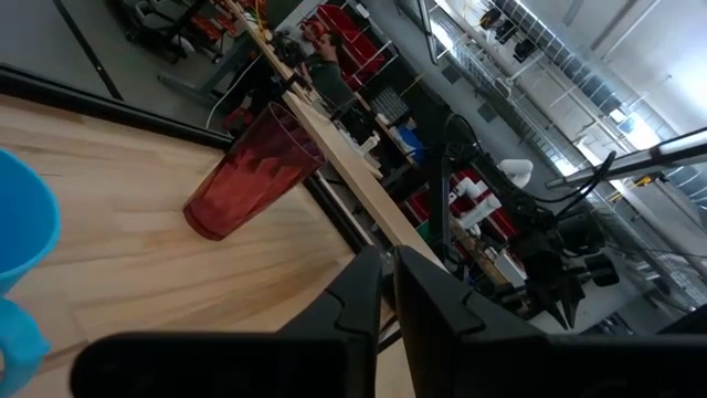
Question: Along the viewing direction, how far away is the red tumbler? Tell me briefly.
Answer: The depth of the red tumbler is 37.6cm.

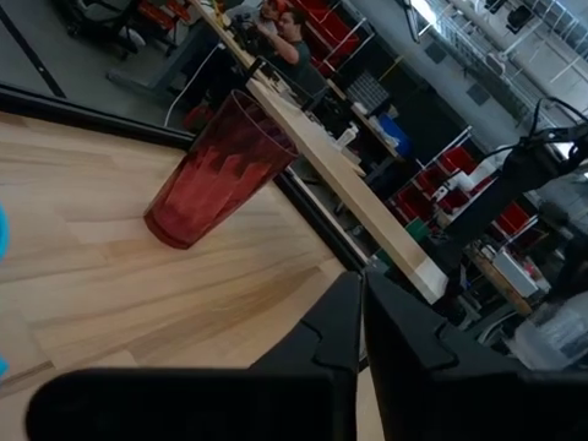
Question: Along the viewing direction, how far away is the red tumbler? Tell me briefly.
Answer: The depth of the red tumbler is 36.9cm.

